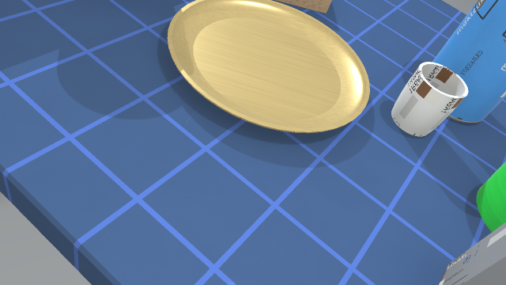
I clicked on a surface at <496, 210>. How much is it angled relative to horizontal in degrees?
86°.

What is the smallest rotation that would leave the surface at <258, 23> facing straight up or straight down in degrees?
1°.

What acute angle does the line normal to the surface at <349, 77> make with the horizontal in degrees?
68°.

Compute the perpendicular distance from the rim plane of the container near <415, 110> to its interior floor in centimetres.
4.0 cm.

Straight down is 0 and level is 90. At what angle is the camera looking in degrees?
45°.

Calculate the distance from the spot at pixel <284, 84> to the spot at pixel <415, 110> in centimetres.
10.2 cm.

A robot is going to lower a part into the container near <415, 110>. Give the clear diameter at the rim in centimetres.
3.5 cm.

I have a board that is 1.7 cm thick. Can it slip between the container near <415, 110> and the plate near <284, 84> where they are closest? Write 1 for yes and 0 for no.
1

